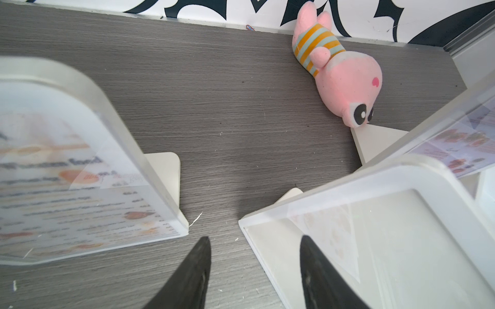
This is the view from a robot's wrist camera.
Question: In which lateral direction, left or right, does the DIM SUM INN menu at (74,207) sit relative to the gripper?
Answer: Left

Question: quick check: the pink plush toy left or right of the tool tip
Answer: Right

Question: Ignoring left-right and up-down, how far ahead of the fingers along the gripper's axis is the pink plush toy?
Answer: Roughly 0.220 m

